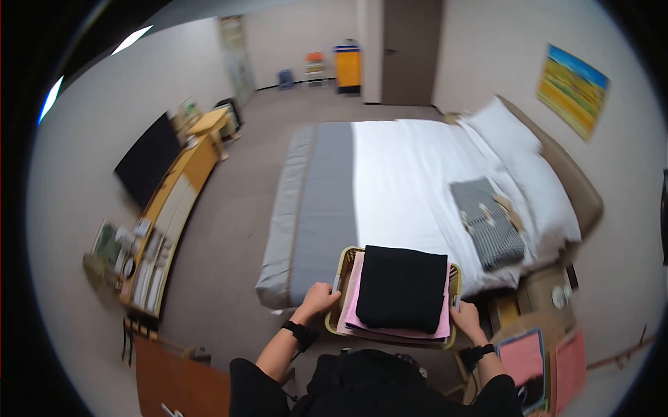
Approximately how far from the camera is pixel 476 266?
933 millimetres

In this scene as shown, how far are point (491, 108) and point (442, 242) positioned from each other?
1.731 metres

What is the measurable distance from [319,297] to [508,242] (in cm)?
97.8

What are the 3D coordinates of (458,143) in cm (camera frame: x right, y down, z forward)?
(91.9, -64.5, 161.4)

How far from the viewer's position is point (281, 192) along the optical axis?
1.324 metres

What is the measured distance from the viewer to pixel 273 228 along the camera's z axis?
112.5 cm

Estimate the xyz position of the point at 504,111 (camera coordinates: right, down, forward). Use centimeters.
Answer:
(148.2, -103.2, 149.0)

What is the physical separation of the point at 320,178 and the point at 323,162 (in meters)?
0.163

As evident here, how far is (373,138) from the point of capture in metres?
1.648

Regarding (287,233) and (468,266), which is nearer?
(468,266)

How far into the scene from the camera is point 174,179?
1.804 metres

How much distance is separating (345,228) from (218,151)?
2.476 m

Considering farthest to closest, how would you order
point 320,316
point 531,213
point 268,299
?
point 531,213 → point 268,299 → point 320,316

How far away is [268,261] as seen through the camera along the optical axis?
999mm

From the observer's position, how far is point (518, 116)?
1.335 metres

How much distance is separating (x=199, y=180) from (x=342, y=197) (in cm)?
198.8

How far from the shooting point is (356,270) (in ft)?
1.744

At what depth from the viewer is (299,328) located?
445mm

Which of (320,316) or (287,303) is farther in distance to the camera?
(287,303)

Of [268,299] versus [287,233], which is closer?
[268,299]

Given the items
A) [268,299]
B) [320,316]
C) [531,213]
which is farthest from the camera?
[531,213]

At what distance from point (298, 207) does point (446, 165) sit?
1065 mm

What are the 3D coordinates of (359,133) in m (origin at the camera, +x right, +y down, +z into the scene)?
(0.058, -0.703, 1.677)
